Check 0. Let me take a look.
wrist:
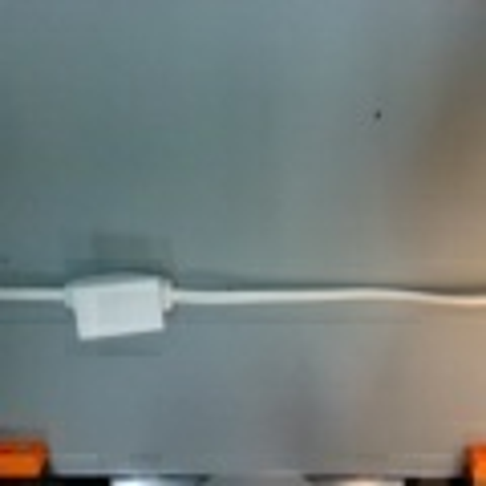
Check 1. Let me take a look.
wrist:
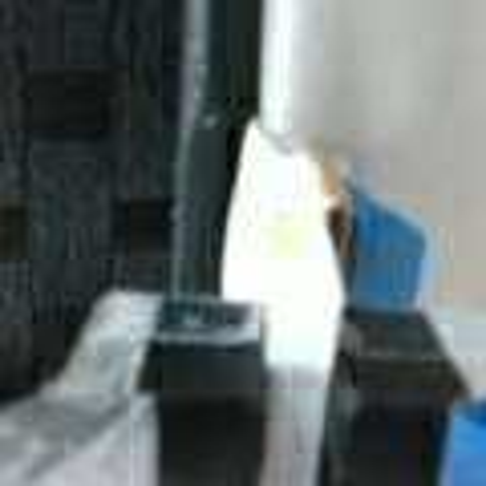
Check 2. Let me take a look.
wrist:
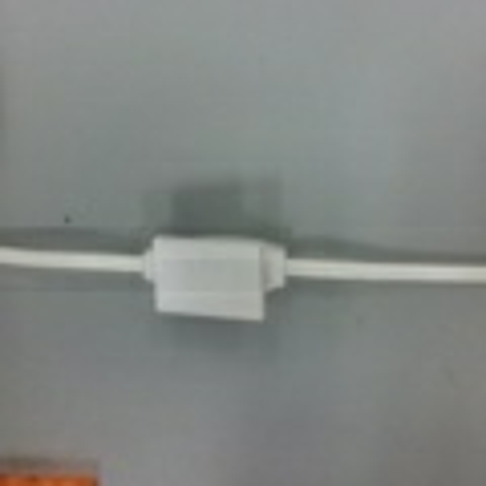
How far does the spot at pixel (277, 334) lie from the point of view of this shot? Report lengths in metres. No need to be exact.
Approximately 0.27 m.

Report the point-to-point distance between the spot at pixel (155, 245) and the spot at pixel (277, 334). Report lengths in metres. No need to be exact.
Approximately 0.07 m.

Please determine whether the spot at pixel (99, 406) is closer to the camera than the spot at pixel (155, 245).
No.

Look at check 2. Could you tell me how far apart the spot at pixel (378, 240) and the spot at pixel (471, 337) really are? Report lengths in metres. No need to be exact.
Approximately 0.06 m.

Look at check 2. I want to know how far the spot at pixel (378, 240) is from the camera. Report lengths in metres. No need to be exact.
Approximately 0.26 m.

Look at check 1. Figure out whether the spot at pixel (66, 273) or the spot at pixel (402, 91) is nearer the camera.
The spot at pixel (402, 91).

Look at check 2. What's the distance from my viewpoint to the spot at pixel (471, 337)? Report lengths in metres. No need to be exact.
Approximately 0.27 m.

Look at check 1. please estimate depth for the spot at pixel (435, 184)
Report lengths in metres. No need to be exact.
Approximately 0.11 m.

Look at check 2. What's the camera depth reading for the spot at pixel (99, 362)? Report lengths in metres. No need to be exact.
Approximately 0.28 m.

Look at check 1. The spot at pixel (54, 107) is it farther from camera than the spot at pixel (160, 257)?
No.

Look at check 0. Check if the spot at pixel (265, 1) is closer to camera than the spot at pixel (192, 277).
Yes.

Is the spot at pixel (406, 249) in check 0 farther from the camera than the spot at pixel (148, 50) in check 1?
Yes.

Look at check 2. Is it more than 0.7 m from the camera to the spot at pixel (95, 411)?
No.

